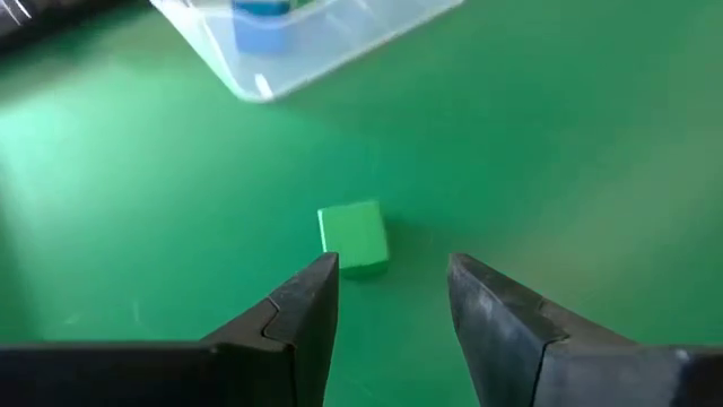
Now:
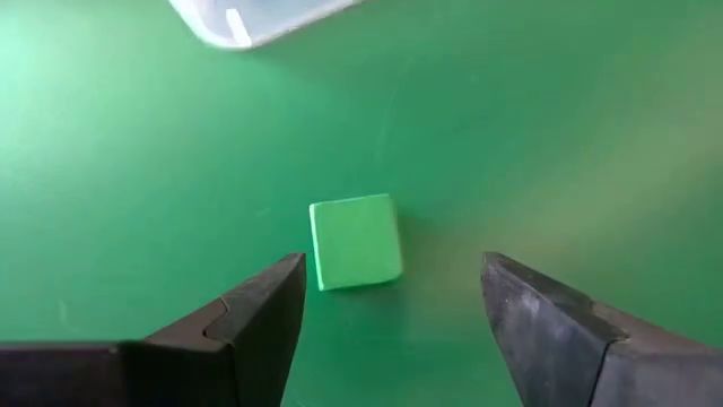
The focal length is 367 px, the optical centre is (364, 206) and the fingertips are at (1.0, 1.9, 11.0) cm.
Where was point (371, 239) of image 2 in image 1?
[362, 232]
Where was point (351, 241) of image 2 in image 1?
[348, 234]
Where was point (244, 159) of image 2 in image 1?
[267, 181]
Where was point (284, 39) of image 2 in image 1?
[298, 92]
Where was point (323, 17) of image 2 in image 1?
[332, 71]
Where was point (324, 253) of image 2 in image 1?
[330, 246]
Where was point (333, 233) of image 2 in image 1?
[334, 228]
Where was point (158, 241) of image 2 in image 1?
[202, 248]
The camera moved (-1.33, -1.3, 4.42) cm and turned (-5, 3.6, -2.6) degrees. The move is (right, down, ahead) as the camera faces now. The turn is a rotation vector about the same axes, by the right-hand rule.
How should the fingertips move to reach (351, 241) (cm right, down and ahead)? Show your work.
Match in image 1: (348, 234)
Lens distortion: small
Without the rotation = (348, 234) rotated by (5, -3.6, 2.6) degrees = (324, 201)
Disparity in y = 201 - 241 = -40 px
Pixels from centre = 201 - 206 = -5 px
Depth = (focal length * move down - pixels from centre * move ahead) / disparity = (367 * (-1.3) - (-5) * 4.42) / (-40) = (-477.1 - (-22.1)) / (-40) = -455 / (-40) = 11.4 cm
Right of the camera = (x - centre x) * depth / focal length = (351 - 364) * 11.4 / 367 = -0.4 cm
Down from the camera = (y - centre y) * depth / focal length = (241 - 206) * 11.4 / 367 = 1.1 cm
From the fingertips = (right, down, depth) - fingertips = (-0.4, 1.1, 11.4) - (1.0, 1.9, 11.0) = (-1.4, -0.8, 0.4) cm
Between the fingers? maybe
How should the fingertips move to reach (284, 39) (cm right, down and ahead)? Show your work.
Match in image 1: (298, 92)
Lens distortion: small, but there's too little parallax to triangulate reliably
Depth by eye: about 17.2 cm
Right of the camera = (x - centre x) * depth / focal length = (284 - 364) * 17.2 / 367 = -3.7 cm
Down from the camera = (y - centre y) * depth / focal length = (39 - 206) * 17.2 / 367 = -7.8 cm
From the fingertips = (right, down, depth) - fingertips = (-3.7, -7.8, 17.2) - (1.0, 1.9, 11.0) = (-4.7, -9.7, 6.2) cm
Between the fingers? no
